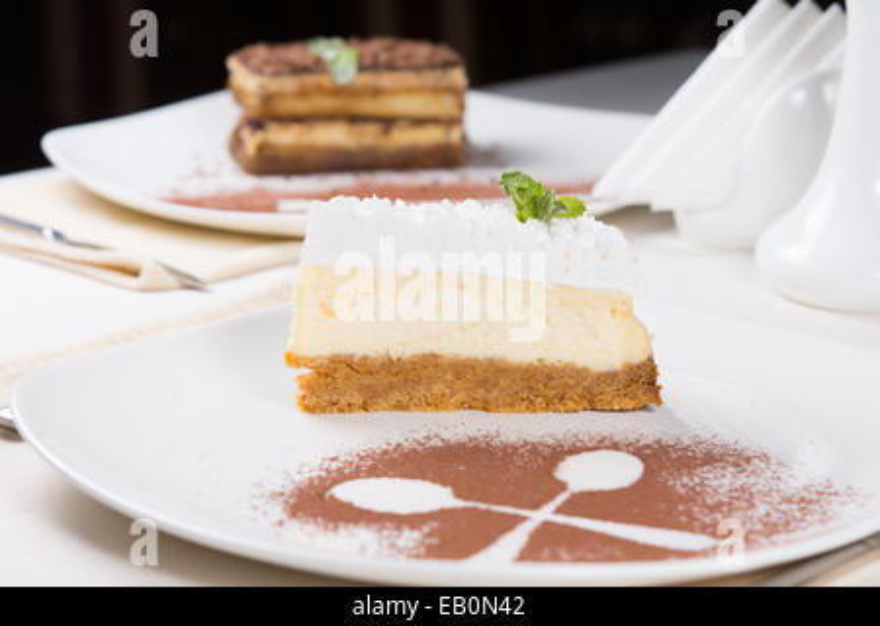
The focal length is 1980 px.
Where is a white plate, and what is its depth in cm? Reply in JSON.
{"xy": [208, 163], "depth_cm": 86.0}
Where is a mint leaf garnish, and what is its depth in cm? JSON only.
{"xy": [538, 198], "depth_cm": 56.5}
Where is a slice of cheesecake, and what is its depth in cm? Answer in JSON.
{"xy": [466, 312], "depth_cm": 56.8}
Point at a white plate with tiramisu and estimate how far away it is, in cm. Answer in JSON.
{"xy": [331, 139], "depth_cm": 89.8}
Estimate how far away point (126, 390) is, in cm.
54.5
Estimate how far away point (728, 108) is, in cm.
73.4
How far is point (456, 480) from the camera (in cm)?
50.2
